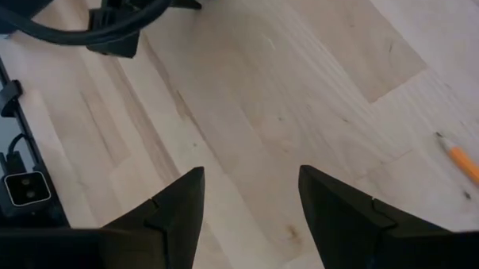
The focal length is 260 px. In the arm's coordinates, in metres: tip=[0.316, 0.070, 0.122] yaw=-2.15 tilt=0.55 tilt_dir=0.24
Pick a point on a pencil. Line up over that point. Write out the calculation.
Pencil: at (457, 154)
Going straight down, the gripper lands at: (298, 154)
Offset right in the image ≈ 0.112 m
Offset up in the image ≈ 0.004 m
Image right, in the arm's axes = (cos(yaw), sin(yaw)) = (cos(-2.15), sin(-2.15)) = (-0.547, -0.837)
Image up, in the arm's axes = (-sin(yaw), cos(yaw)) = (0.837, -0.547)
Move = offset right × image right + offset up × image up = 0.112 × (-0.547, -0.837) + 0.004 × (0.837, -0.547) = (-0.058, -0.096) m
Target = tip + move = (0.316, 0.070) + (-0.058, -0.096) = (0.258, -0.026) m
Length of the move = √((-0.058)² + (-0.096)²) = 0.112 m
Already lined up (within 0.02 m)? 0.112 ≥ 0.02, so no
